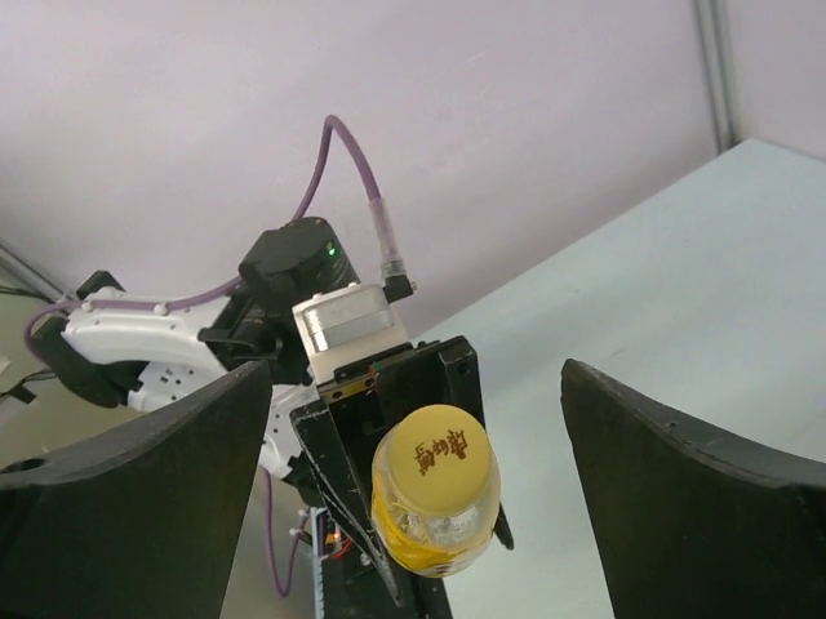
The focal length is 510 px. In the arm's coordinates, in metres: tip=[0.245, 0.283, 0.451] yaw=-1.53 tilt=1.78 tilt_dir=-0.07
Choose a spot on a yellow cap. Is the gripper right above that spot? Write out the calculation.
Yellow cap: at (440, 451)
Going straight down, the gripper lands at: (433, 396)
Offset right in the picture ≈ -0.001 m
Offset up in the picture ≈ -0.016 m
Picture right, in the arm's axes = (cos(yaw), sin(yaw)) = (cos(-1.53), sin(-1.53)) = (0.041, -0.999)
Picture up, in the arm's axes = (-sin(yaw), cos(yaw)) = (0.999, 0.041)
Move = offset right · picture right + offset up · picture up = -0.001 · (0.041, -0.999) + (-0.016) · (0.999, 0.041) = (-0.016, 0.000) m
Target = tip + move = (0.245, 0.283) + (-0.016, 0.000) = (0.229, 0.283) m
Length of the move = √((-0.016)² + 0.000²) = 0.016 m
Lined up (within 0.02 m)? 0.016 < 0.02, so yes
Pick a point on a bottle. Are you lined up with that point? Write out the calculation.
Bottle: at (436, 486)
Going straight down, the gripper lands at: (433, 396)
Offset right in the picture ≈ -0.005 m
Offset up in the picture ≈ -0.024 m
Picture right, in the arm's axes = (cos(yaw), sin(yaw)) = (cos(-1.53), sin(-1.53)) = (0.041, -0.999)
Picture up, in the arm's axes = (-sin(yaw), cos(yaw)) = (0.999, 0.041)
Move = offset right · picture right + offset up · picture up = -0.005 · (0.041, -0.999) + (-0.024) · (0.999, 0.041) = (-0.024, 0.004) m
Target = tip + move = (0.245, 0.283) + (-0.024, 0.004) = (0.221, 0.287) m
Length of the move = √((-0.024)² + 0.004²) = 0.024 m
Lined up (within 0.02 m)? 0.024 ≥ 0.02, so no
